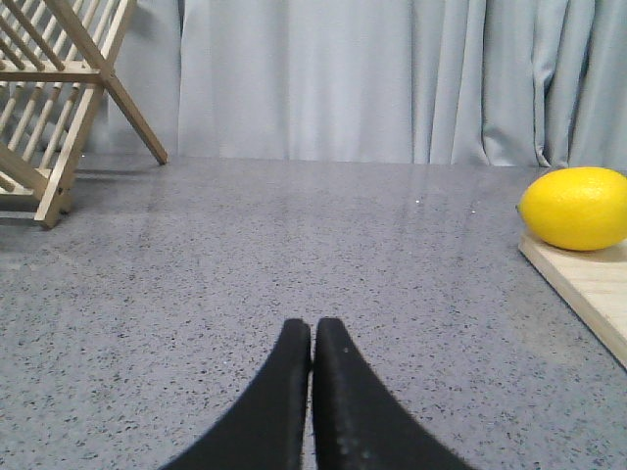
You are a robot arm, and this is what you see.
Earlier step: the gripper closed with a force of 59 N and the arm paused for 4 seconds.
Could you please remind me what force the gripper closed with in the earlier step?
The gripper closed with a force of 59 N.

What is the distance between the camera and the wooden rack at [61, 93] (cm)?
57.5 centimetres

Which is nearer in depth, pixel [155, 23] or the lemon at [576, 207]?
the lemon at [576, 207]

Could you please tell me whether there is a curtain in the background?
Yes, there is a pale curtain in the background.

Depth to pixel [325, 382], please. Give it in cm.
9.0 centimetres

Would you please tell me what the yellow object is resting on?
The yellow object is resting on a pale wooden board.

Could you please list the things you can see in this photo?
A wooden rack, a yellow rounded object on a pale wooden board, a speckled grey surface, a pale curtain and the dark gripper tips are in view.

